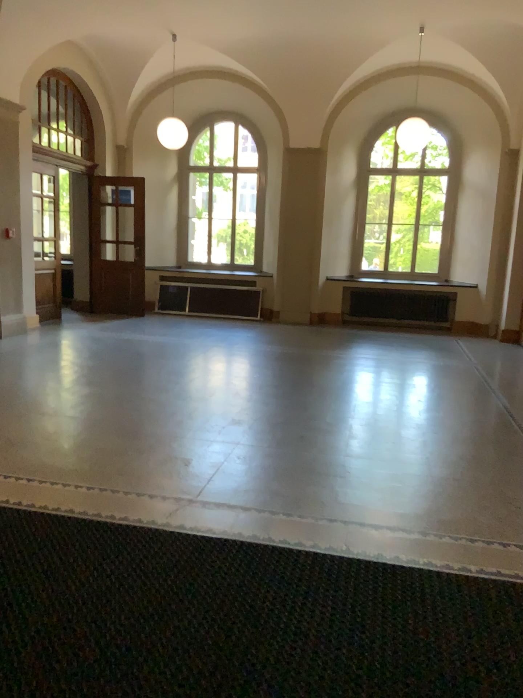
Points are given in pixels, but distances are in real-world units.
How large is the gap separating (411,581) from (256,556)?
730 mm

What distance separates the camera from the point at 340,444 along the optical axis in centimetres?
442

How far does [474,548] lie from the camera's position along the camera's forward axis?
298cm

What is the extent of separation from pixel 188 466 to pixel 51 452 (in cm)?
96

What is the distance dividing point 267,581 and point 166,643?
0.59 m

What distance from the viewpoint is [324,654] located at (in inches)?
84.4

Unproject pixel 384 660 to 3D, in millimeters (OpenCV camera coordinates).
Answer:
(451, 1162, 2129)

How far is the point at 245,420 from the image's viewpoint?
193 inches

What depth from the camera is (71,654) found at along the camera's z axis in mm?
2090

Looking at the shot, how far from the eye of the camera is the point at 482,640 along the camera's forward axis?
7.40 feet

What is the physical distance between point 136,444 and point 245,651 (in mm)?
2294

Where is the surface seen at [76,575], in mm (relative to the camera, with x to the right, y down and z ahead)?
(-814, 1034, 2578)

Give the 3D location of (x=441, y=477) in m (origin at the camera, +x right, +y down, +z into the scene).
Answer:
(1.20, 0.90, 3.88)

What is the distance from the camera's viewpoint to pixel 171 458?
4020mm

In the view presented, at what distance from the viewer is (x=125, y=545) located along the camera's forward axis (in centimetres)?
286

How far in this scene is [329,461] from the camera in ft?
13.4
